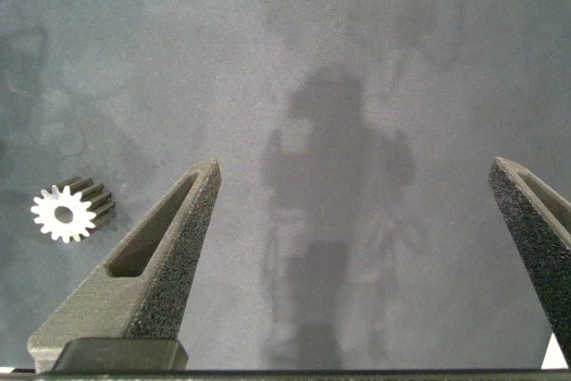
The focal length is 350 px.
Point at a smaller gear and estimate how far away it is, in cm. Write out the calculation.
Pixel: (74, 210)
Endpoints: (62, 183), (85, 236)
Size in pixels = √((85 − 62)² + (236 − 183)²) = 58 px
Real size ≈ 4.7 cm
Depth = focal length × real size ÷ size in pixels = 350 × 4.7 ÷ 58 = 28.4 cm
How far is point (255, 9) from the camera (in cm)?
27.7
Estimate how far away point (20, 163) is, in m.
0.307
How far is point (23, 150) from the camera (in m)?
0.304
